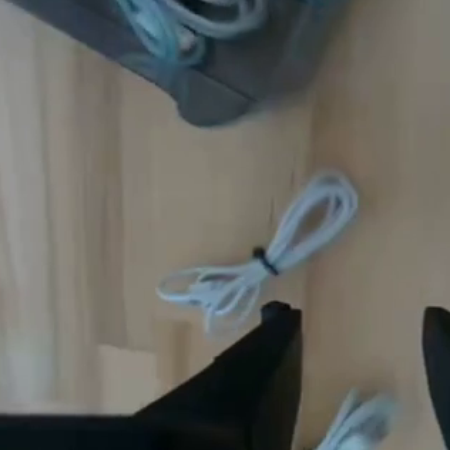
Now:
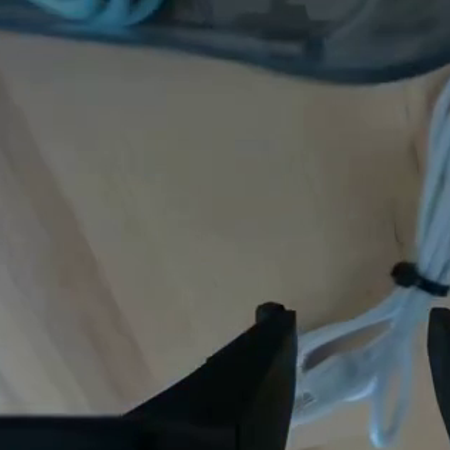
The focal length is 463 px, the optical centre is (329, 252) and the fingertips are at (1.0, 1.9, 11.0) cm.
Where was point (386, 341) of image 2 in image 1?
[236, 285]
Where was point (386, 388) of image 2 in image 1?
[221, 306]
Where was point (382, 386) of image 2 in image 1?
[220, 305]
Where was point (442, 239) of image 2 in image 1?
[281, 244]
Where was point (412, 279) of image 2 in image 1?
[261, 257]
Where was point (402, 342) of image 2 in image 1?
[243, 289]
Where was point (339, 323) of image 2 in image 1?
[220, 267]
